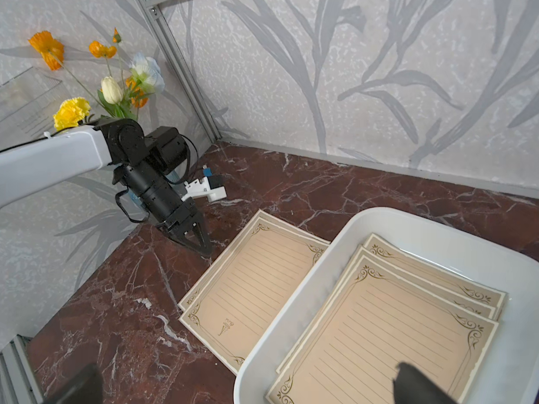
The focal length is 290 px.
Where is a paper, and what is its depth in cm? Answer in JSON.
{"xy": [228, 316], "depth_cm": 52.4}
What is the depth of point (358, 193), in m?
0.590
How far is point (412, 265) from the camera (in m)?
0.455
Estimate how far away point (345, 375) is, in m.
0.397
